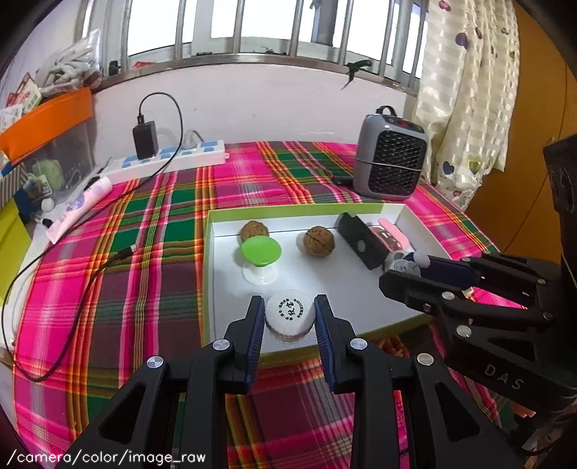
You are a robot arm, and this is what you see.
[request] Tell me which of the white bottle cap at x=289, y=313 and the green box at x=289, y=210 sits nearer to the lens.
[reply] The white bottle cap.
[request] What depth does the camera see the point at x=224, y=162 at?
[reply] 37.0 cm.
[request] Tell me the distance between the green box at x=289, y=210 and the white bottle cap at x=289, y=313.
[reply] 13.7 cm.
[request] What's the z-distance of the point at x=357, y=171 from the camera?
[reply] 30.1 cm.
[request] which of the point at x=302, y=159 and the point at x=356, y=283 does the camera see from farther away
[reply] The point at x=302, y=159.
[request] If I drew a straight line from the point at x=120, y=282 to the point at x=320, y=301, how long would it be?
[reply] 19.4 cm.
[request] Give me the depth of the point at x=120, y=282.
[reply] 17.3 cm.
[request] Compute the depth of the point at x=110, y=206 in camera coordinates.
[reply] 25.9 cm.
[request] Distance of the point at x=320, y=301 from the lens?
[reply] 11.3 cm.
